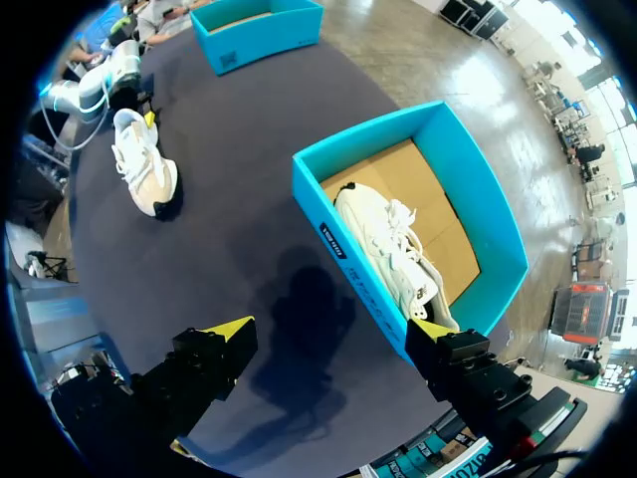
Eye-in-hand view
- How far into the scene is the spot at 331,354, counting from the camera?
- 345 millimetres.
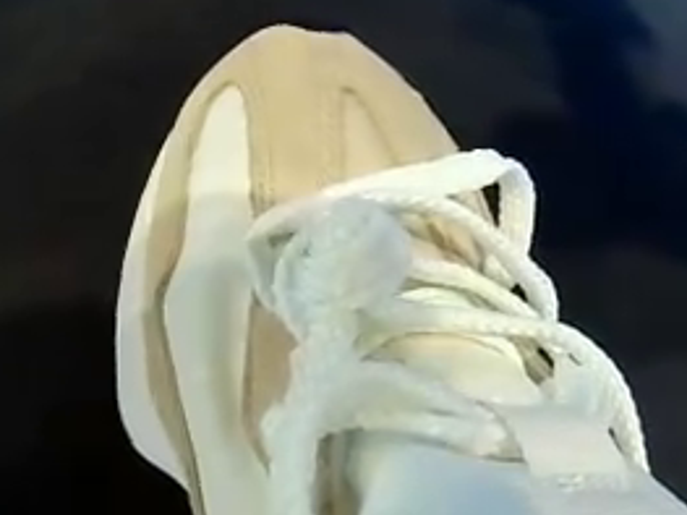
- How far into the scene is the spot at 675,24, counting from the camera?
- 283 millimetres.
